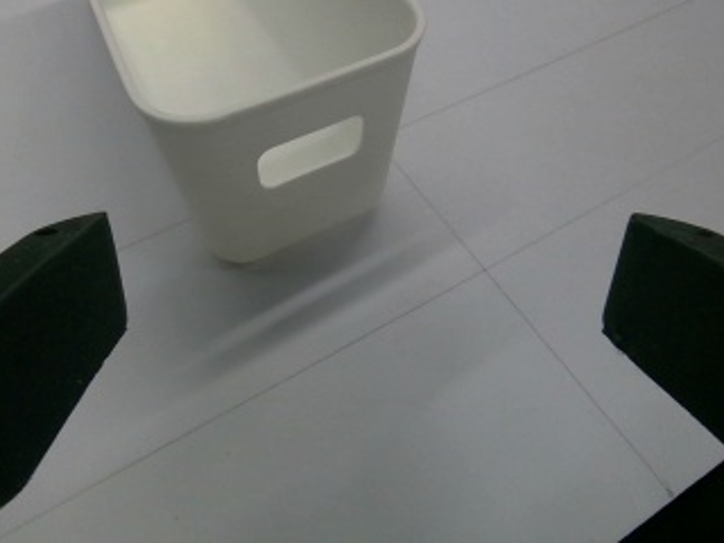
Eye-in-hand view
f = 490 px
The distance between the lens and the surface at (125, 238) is 22.5 cm.
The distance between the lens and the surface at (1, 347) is 5.8 cm.
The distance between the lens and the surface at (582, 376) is 20.3 cm.
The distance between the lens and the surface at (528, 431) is 19.1 cm.
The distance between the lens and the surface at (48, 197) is 23.4 cm.
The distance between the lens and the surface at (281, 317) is 20.9 cm.
